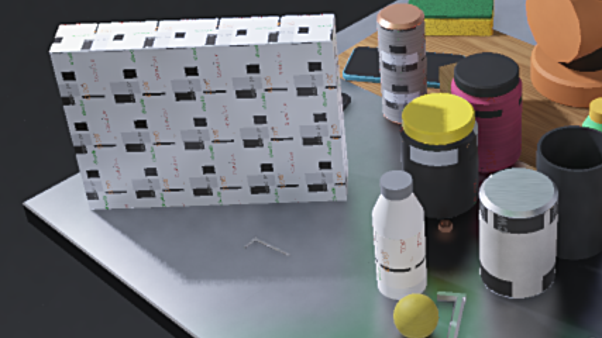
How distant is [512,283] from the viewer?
48.20 inches

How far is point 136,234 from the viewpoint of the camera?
1.376m

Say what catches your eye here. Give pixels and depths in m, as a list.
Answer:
- can (401, 58): 1.432 m
- bottle (399, 237): 1.207 m
- sponge (456, 10): 1.623 m

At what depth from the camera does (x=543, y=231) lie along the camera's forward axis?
1.190 m

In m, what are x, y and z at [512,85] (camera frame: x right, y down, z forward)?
(0.222, -0.088, 1.343)

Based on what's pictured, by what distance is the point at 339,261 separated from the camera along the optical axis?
4.298 feet

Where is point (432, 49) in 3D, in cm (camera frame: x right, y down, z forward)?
(16.4, -15.0, 161.3)

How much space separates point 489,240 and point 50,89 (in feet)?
6.213

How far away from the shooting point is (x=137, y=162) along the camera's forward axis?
1.373m

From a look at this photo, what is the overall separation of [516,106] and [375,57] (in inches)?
11.12

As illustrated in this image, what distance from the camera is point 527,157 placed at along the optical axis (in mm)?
1419

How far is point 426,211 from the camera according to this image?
134.1cm

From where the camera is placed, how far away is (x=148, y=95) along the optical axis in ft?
4.331
